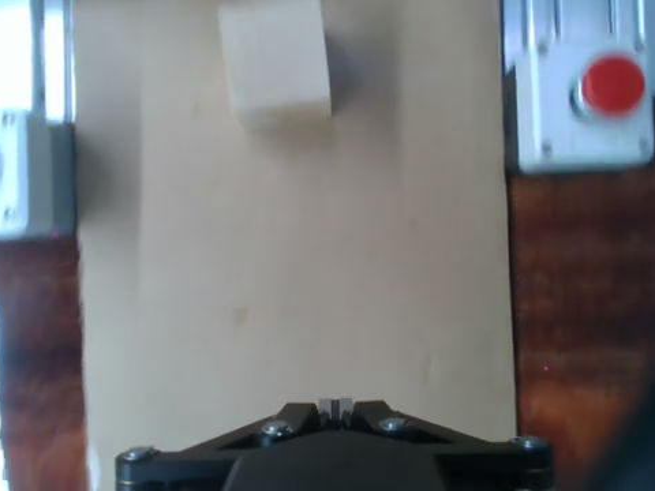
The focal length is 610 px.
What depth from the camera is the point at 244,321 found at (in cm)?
42.3

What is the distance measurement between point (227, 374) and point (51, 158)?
0.585 feet

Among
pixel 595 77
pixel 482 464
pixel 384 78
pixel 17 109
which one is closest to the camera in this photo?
pixel 482 464

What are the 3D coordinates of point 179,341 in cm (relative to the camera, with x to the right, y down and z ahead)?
(-10.0, 6.5, 42.3)

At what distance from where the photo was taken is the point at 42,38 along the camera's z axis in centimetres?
42.6

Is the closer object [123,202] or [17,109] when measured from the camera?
[17,109]

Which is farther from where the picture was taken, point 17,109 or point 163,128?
point 163,128

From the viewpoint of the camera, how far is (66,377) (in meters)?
0.42

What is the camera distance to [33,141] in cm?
36.8

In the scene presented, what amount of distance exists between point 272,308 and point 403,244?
0.328 ft

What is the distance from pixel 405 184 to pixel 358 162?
36 millimetres

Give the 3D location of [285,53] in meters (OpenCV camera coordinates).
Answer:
(-0.024, -0.111, 0.357)

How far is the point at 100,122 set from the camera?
0.42 metres

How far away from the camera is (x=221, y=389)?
423mm

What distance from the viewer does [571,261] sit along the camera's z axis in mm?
425

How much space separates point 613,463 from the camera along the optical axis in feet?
1.39

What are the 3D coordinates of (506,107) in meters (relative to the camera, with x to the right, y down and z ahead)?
(0.120, -0.093, 0.409)

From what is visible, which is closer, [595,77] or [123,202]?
[595,77]

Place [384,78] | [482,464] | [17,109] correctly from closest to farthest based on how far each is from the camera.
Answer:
[482,464]
[17,109]
[384,78]

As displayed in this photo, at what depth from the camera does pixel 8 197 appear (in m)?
0.35

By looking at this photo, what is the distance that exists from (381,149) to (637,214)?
185 millimetres

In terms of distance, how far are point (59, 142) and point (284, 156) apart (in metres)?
0.14

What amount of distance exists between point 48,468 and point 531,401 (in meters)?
0.33
